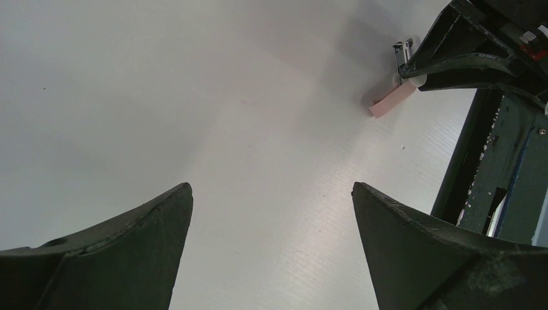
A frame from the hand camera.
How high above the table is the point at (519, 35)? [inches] 5.2
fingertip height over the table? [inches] 5.1
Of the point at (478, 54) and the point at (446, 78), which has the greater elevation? point at (478, 54)
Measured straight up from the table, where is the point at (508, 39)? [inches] 4.9
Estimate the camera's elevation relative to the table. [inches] 10.9
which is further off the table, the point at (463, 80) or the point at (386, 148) point at (463, 80)
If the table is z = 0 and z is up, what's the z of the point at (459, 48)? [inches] 3.4
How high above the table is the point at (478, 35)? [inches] 4.1
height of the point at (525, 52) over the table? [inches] 5.2
